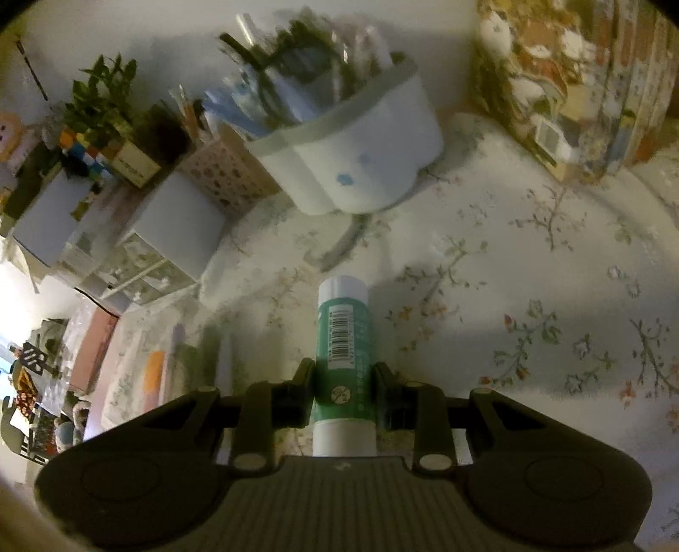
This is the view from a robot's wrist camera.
**Question:** Could you estimate how far the floral tablecloth at pixel (531,297) is from the camera in cm? (Use "can't see it" if it's out of view.)
**Answer:** 14.4 centimetres

**Question:** Give me the depth of the spot at pixel (496,383). Measure in cm.
**Answer:** 13.2 centimetres

**Question:** If I drew a straight line from the spot at pixel (536,305) to the spot at pixel (609,252), how long would it be in cm?
**Answer:** 5.8 centimetres

